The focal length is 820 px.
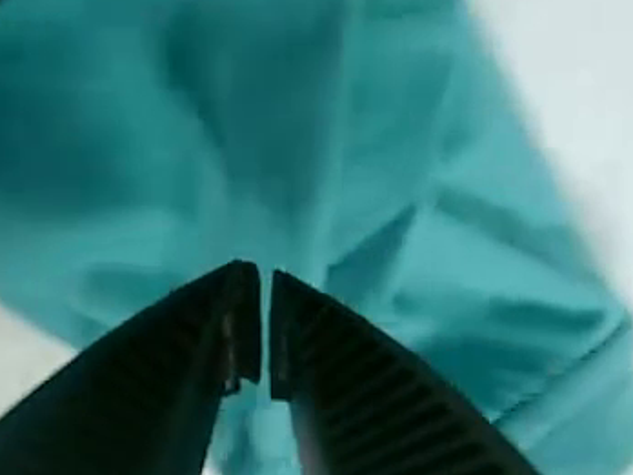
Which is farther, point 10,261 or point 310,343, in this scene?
point 10,261

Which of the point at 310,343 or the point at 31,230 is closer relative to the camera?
the point at 310,343

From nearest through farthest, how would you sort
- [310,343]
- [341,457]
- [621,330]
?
[341,457], [310,343], [621,330]

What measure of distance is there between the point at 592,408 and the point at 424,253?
58 mm

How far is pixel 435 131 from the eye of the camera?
171mm

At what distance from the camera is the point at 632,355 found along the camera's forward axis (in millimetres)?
200

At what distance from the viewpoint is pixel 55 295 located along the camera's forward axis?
0.168 m

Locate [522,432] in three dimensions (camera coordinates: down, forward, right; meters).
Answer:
(0.044, 0.190, 0.047)

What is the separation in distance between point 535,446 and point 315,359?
10.1cm

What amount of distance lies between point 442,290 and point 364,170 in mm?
34

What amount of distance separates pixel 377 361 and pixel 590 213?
0.099m

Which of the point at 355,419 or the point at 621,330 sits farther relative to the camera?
the point at 621,330

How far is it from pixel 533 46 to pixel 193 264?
87 millimetres

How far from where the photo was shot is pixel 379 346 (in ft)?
0.379

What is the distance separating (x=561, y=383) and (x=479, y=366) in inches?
0.77

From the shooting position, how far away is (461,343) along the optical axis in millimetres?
189

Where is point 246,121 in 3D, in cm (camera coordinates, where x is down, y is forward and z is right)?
(-2.3, 16.3, -1.4)

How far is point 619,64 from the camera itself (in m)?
0.181

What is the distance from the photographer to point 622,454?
20.7cm

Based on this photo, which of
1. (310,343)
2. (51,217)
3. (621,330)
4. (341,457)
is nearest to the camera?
(341,457)

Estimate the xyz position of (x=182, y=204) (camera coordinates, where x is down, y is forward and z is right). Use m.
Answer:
(-0.007, 0.165, -0.027)

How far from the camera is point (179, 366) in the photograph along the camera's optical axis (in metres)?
0.110

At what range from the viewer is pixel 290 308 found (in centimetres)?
12.5
